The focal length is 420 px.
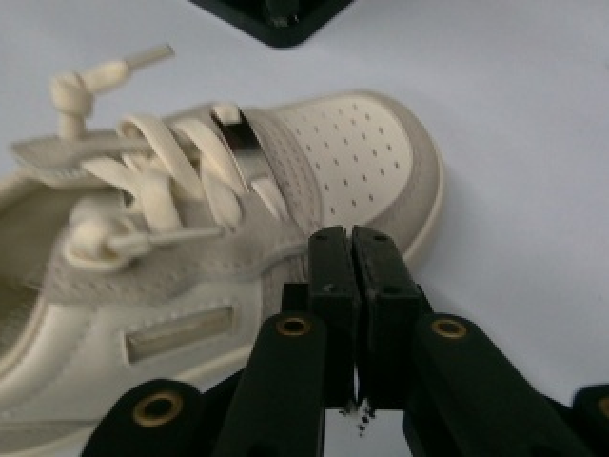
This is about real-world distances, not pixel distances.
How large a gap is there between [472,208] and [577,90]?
74mm

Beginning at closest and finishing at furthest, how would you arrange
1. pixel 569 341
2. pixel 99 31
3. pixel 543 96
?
1. pixel 569 341
2. pixel 543 96
3. pixel 99 31

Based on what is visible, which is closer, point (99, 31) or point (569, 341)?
point (569, 341)

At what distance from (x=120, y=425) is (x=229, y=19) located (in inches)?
7.99

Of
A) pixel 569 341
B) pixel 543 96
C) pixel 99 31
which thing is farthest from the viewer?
pixel 99 31

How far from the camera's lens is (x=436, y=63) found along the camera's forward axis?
7.23 inches

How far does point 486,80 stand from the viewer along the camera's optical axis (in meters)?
0.18

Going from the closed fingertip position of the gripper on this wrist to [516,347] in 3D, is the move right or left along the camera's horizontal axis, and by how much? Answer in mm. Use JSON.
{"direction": "right", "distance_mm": 57}

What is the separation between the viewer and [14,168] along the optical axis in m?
0.18

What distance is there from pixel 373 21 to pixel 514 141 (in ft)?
0.30

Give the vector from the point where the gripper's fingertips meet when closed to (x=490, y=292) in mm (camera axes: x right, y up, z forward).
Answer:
(52, -15, 25)

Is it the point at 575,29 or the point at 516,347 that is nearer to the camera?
the point at 516,347

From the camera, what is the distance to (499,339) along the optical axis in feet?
0.43

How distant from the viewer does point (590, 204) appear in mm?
147

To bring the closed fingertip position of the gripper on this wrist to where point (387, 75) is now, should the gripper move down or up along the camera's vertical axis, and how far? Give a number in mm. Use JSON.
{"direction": "up", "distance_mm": 74}

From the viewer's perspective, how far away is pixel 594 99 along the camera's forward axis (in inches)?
6.55

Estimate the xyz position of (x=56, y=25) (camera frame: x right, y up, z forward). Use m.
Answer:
(-0.137, 0.112, 0.227)

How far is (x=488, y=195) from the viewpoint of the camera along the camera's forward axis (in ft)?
0.50

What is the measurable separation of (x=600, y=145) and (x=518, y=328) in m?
0.08

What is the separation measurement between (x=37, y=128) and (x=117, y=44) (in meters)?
0.06

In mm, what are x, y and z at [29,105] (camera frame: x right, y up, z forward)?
(-134, 60, 200)

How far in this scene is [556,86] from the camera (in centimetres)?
17.1

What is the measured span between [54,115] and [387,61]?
0.518ft

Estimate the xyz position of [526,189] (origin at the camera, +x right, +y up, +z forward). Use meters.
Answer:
(0.082, 0.014, 0.152)

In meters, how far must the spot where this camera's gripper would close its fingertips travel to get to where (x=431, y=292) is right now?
0.04

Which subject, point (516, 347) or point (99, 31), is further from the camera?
point (99, 31)

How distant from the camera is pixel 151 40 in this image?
0.694 ft
